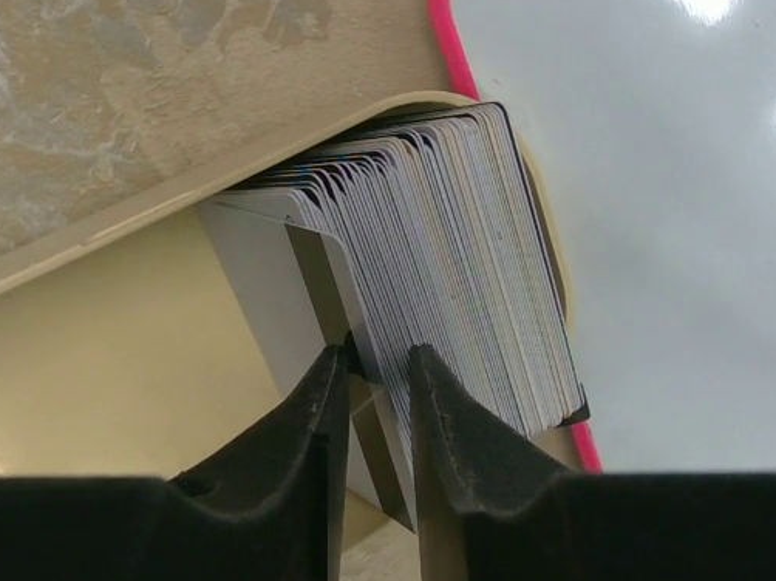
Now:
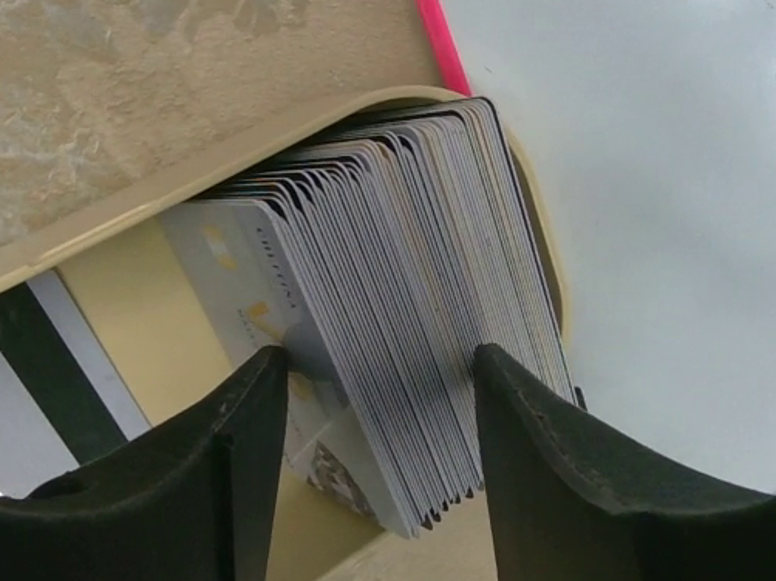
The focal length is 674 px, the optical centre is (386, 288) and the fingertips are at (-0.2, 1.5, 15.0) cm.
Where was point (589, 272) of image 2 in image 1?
[590, 274]
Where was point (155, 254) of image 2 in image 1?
[190, 240]
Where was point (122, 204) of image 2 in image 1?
[162, 194]
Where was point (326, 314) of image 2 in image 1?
[355, 301]
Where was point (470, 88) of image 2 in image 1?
[481, 97]
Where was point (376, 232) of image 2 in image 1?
[400, 222]
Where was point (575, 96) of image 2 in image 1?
[576, 109]
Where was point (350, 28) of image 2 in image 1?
[368, 42]
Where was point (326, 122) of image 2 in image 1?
[353, 122]
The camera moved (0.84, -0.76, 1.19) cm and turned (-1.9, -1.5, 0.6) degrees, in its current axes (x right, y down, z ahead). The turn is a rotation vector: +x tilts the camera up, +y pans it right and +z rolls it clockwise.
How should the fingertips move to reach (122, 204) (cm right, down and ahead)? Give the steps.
Match in image 1: (162, 194)
Lens distortion: small
Corrected for the turn = (162, 194) rotated by (1.9, 1.5, -0.6) degrees = (179, 174)
Disparity in x = 179 - 122 = 57 px
Pixels from centre = 179 - 386 = -207 px
Depth = (focal length * move right - pixels from centre * move ahead) / disparity = (674 * 0.84 - (-207) * 1.19) / 57 = (566.16 - (-246.33)) / 57 = 812.49 / 57 = 14.3 cm
Right of the camera = (x - centre x) * depth / focal length = (122 - 386) * 14.3 / 674 = -5.6 cm
Down from the camera = (y - centre y) * depth / focal length = (204 - 288) * 14.3 / 674 = -1.8 cm
Offset = (right, down, depth) - fingertips = (-5.6, -1.8, 14.3) - (-0.2, 1.5, 15.0) = (-5.4, -3.3, -0.7) cm
Between the fingers? no
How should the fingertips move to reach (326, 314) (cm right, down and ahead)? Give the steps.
Match in image 1: (355, 301)
Lens distortion: small
Corrected for the turn = (355, 301) rotated by (1.9, 1.5, -0.6) degrees = (373, 279)
Disparity in x = 373 - 326 = 47 px
Pixels from centre = 373 - 386 = -13 px
Depth = (focal length * move right - pixels from centre * move ahead) / disparity = (674 * 0.84 - (-13) * 1.19) / 47 = (566.16 - (-15.47)) / 47 = 581.63 / 47 = 12.4 cm
Right of the camera = (x - centre x) * depth / focal length = (326 - 386) * 12.4 / 674 = -1.1 cm
Down from the camera = (y - centre y) * depth / focal length = (314 - 288) * 12.4 / 674 = 0.5 cm
Offset = (right, down, depth) - fingertips = (-1.1, 0.5, 12.4) - (-0.2, 1.5, 15.0) = (-0.9, -1.0, -2.6) cm
Between the fingers? no
